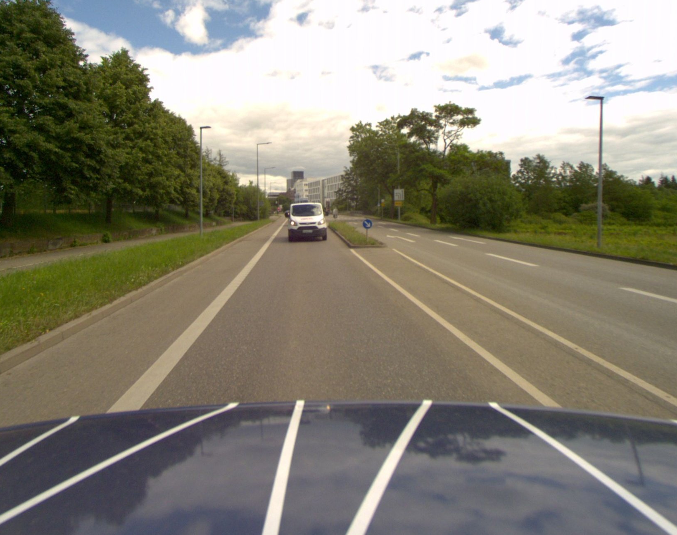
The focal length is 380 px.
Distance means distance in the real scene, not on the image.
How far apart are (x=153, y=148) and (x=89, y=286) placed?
20.1 m

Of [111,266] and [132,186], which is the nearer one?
[111,266]

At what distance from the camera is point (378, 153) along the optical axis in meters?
51.0

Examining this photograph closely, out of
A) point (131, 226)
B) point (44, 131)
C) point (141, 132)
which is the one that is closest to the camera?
point (44, 131)

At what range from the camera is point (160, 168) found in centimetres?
2454

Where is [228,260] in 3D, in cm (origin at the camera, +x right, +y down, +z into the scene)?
(-394, -27, 1311)

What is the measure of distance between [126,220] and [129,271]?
2281 cm

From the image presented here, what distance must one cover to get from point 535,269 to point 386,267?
3.88 metres

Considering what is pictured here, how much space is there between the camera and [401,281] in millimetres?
8545

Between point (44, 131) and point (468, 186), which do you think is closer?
point (44, 131)

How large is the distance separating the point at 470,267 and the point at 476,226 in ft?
51.6

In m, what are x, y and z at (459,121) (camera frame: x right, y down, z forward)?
(11.81, -14.34, 36.45)

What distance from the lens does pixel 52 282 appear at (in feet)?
22.2

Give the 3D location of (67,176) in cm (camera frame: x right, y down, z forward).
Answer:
(-1252, -414, 1581)

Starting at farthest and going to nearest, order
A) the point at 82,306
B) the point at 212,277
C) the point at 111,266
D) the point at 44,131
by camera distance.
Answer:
the point at 44,131 → the point at 212,277 → the point at 111,266 → the point at 82,306

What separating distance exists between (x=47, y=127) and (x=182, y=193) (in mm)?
18397

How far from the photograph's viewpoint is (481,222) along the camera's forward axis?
951 inches

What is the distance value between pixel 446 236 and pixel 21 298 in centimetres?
2008

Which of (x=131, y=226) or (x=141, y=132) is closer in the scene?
(x=141, y=132)

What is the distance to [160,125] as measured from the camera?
23190 mm

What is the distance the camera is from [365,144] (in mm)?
49357

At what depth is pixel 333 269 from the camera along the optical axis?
33.4 ft

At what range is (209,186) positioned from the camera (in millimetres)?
34501
